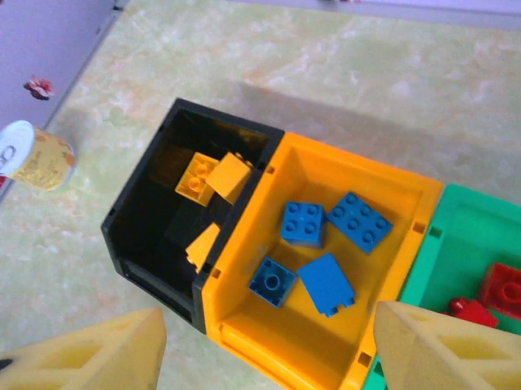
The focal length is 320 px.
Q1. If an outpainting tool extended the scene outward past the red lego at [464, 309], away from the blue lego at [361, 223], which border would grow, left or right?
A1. right

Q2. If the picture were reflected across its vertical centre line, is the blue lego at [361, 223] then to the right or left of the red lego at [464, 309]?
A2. right

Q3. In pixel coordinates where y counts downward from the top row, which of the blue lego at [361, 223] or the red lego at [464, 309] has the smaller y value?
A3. the blue lego

